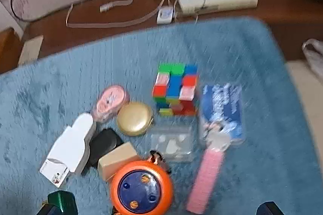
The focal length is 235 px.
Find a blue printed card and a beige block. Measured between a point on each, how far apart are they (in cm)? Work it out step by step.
Blue printed card: pixel (223, 107), depth ≈ 29.5 cm
Beige block: pixel (117, 160), depth ≈ 28.9 cm
Offset in the image plane ≈ 15.2 cm
Depth offset = 29.5 - 28.9 = 0.6 cm
Straight-line distance = √(offset in the image plane² + depth offset²) = √(15.2² + 0.6²) = 15.2 cm
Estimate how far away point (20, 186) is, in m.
0.345
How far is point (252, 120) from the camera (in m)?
0.315
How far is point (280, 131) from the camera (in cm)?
30.1
